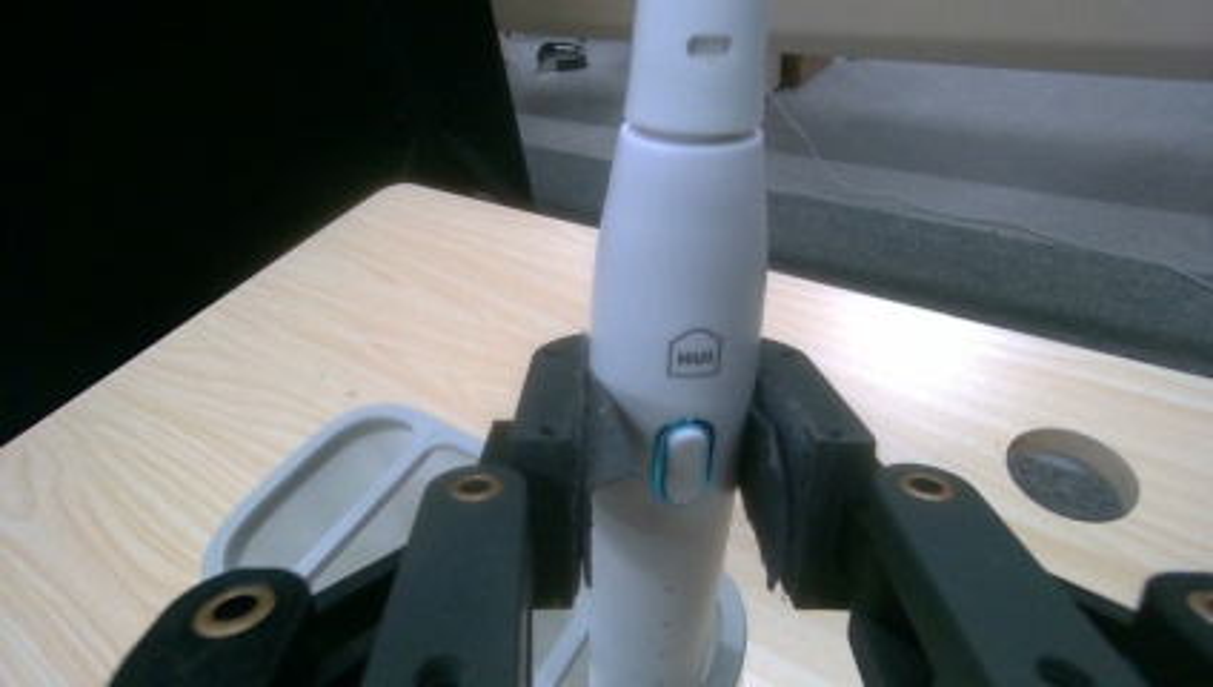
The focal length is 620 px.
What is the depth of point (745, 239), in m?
0.080
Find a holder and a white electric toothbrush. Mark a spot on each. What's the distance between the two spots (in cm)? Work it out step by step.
Holder: at (307, 493), depth: about 20.1 cm
White electric toothbrush: at (679, 327), depth: about 8.3 cm
Offset across the image: about 11.8 cm
Depth offset = 20.1 - 8.3 = 11.8 cm
Straight-line distance = sqrt(offset across the image^2 + depth offset^2) = sqrt(11.8^2 + 11.8^2) = 16.7 cm
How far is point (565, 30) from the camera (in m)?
1.740
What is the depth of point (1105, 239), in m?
1.322
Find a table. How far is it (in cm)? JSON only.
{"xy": [1071, 473], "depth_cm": 29.2}
